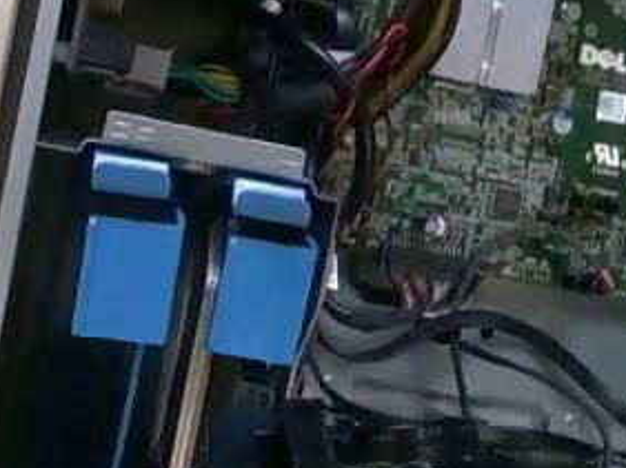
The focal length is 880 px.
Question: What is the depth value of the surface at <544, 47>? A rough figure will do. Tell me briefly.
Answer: Approximately 13 in.

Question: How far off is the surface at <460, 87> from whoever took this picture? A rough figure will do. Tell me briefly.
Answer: Approximately 13 in.

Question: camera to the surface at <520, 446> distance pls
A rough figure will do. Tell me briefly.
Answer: The depth is 13 in.

